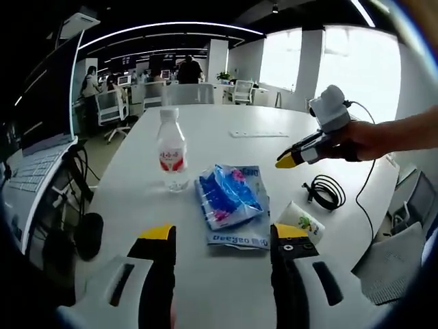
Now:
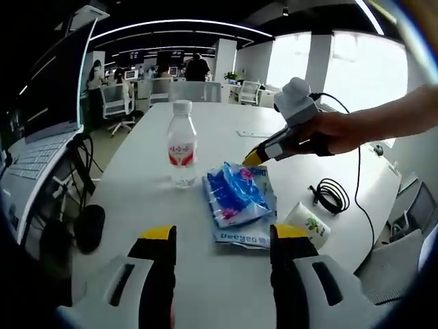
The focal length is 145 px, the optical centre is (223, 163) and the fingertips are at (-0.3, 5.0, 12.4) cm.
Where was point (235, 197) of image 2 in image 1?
[226, 198]
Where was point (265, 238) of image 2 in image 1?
[258, 238]
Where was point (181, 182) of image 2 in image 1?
[174, 187]
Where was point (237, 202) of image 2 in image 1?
[228, 204]
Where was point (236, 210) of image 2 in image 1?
[228, 212]
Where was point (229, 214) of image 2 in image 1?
[221, 216]
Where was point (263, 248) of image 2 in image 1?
[256, 248]
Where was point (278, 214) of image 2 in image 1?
[271, 214]
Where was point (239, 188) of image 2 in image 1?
[230, 190]
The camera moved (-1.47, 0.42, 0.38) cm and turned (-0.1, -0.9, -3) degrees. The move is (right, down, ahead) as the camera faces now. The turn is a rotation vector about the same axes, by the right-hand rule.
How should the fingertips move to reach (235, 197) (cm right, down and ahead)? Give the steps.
In image 1: (226, 198)
Lens distortion: small
With the camera's turn undone = (226, 198) rotated by (0.1, 0.9, 3) degrees = (226, 198)
Parallax in x = 226 - 235 = -9 px, too small to triangulate
Estimated depth ≈ 24.9 cm
Right of the camera = (x - centre x) · depth / focal length = (235 - 223) · 24.9 / 145 = 2.1 cm
Down from the camera = (y - centre y) · depth / focal length = (197 - 163) · 24.9 / 145 = 5.8 cm
From the fingertips = (right, down, depth) - fingertips = (2.1, 5.8, 24.9) - (-0.3, 5.0, 12.4) = (2.4, 0.8, 12.5) cm
Between the fingers? no
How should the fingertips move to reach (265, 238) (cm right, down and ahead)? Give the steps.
In image 1: (258, 238)
Lens distortion: too large to triangulate
Estimated depth ≈ 21.0 cm
Right of the camera ≈ 6.9 cm
Down from the camera ≈ 12.3 cm
From the fingertips = (right, down, depth) - fingertips = (6.9, 12.3, 21.0) - (-0.3, 5.0, 12.4) = (7.2, 7.3, 8.6) cm
Between the fingers? no
